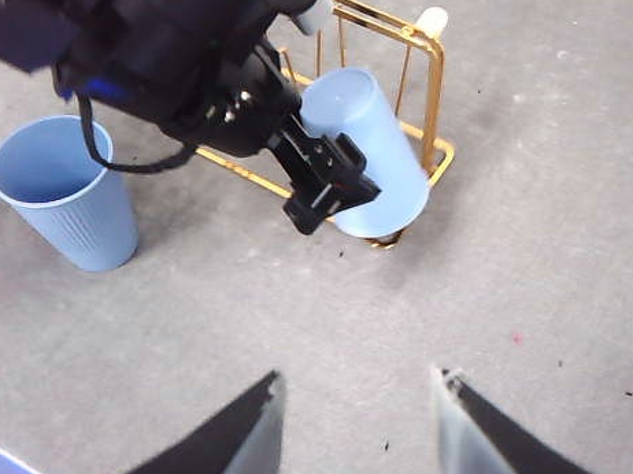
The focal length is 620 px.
> Is it the spot at (x=408, y=440) or the spot at (x=293, y=11) that's closer to the camera?
spot at (x=293, y=11)
> Can you measure the spot at (x=63, y=193) to the spot at (x=408, y=440)? (in centimeters) Leave out the unit.
33.1
> Less than 90 cm between the lens and the spot at (x=350, y=423)?
Yes.
> How far are the spot at (x=350, y=423) and the spot at (x=488, y=129) from each other? (in centimeters) Leave out the unit.
31.6
